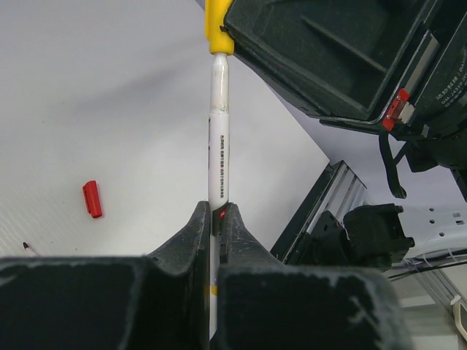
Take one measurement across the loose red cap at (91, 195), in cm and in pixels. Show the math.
Actual size ≈ 4.3 cm
Opposite edges: (89, 181), (96, 218)
Size in pixels = √((96 − 89)² + (218 − 181)²) = 38 px
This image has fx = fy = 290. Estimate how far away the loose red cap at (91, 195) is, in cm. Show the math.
Distance from the camera = focal length × actual size / size in pixels = 290 × 4.3 / 38 = 32.8 cm
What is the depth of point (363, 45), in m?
0.133
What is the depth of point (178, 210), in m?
0.376
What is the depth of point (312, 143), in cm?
65.4
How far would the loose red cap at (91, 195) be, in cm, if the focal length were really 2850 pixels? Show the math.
Distance from the camera = focal length × actual size / size in pixels = 2850 × 4.3 / 38 = 322.5 cm
